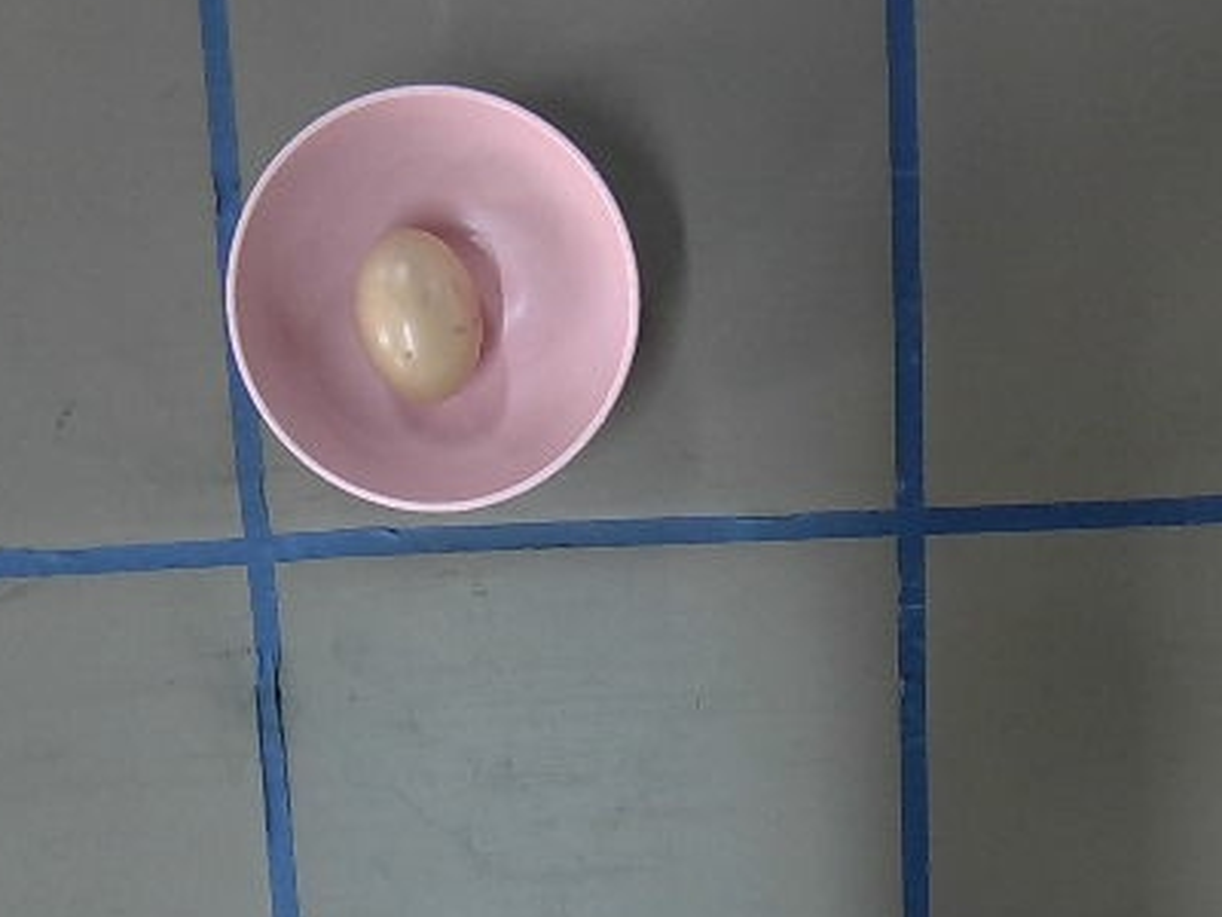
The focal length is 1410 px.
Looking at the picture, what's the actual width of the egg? 5.3 cm.
